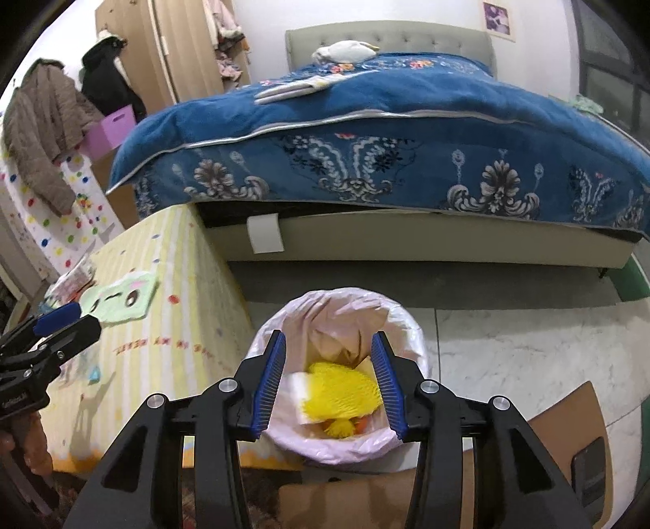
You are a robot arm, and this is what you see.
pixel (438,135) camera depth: 0.35 meters
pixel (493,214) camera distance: 0.44 meters
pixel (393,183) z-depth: 0.44 meters
